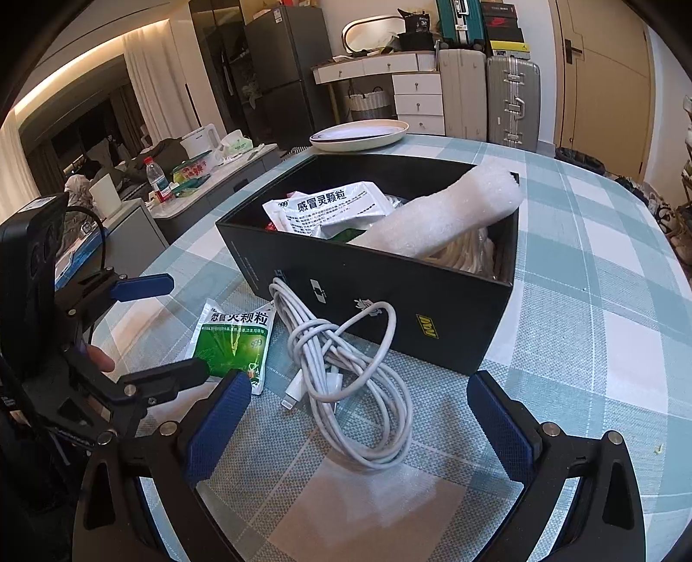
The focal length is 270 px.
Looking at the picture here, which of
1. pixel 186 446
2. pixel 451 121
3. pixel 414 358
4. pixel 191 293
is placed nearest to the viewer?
pixel 186 446

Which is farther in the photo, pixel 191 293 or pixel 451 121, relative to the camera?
pixel 451 121

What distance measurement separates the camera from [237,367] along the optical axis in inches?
6.13

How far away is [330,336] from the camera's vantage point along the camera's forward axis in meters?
0.134

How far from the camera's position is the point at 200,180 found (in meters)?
0.873

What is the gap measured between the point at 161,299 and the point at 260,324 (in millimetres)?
164

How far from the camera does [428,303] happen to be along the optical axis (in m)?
0.112

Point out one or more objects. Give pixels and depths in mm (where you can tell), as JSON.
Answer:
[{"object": "white sachet", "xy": [328, 207], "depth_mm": 178}, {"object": "black box", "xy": [405, 288], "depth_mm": 113}, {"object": "coiled white cable", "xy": [350, 371]}, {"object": "low side cabinet", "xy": [225, 189], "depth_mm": 827}, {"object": "cream plate", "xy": [358, 134]}, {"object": "green sachet", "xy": [233, 337], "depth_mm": 167}]

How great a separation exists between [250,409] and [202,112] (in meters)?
3.605

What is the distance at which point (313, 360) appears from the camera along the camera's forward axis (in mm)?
125

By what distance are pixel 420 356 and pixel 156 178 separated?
104.9 centimetres

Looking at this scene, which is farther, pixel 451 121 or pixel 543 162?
pixel 451 121

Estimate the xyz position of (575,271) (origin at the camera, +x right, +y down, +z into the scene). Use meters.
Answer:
(0.187, -0.024, 0.173)

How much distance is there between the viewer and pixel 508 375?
0.436 feet

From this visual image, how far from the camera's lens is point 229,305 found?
8.17 inches

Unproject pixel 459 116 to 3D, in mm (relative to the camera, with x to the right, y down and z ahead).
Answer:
(666, -1219, 1361)

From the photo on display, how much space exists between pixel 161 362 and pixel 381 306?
19.4 centimetres

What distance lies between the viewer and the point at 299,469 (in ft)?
0.383
